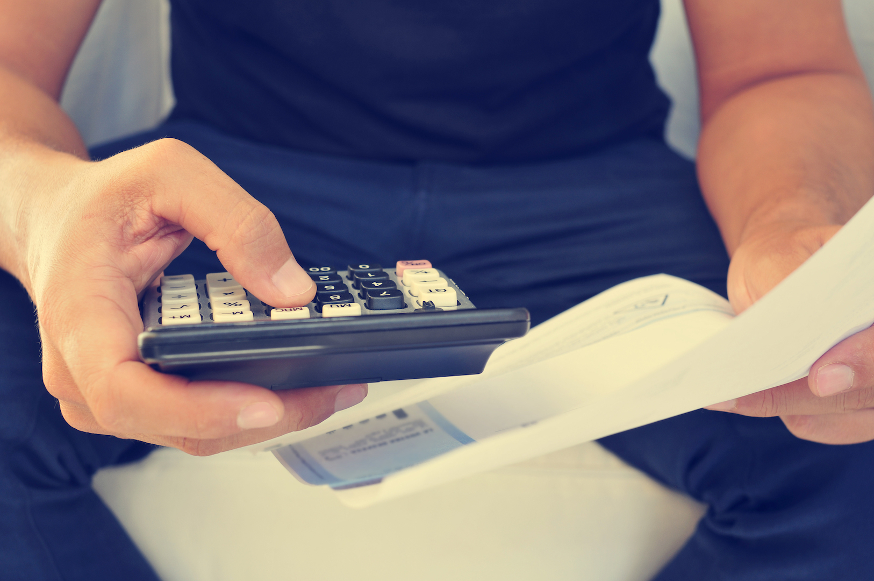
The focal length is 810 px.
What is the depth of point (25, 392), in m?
0.298
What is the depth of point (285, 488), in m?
0.323
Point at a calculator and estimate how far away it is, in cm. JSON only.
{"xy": [324, 328], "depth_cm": 23.9}
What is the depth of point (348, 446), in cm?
30.0
